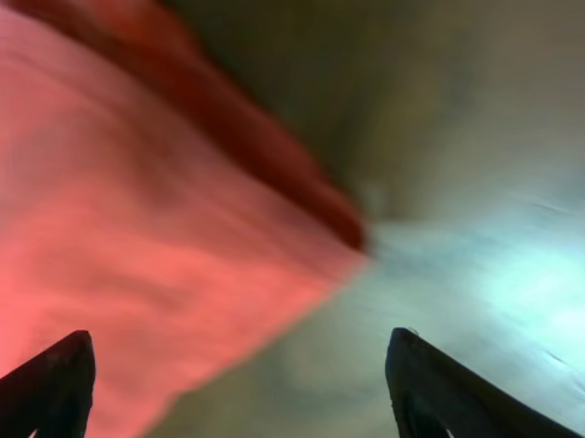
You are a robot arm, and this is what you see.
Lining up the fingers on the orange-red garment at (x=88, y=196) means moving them 6.2 centimeters left and 1.1 centimeters up.
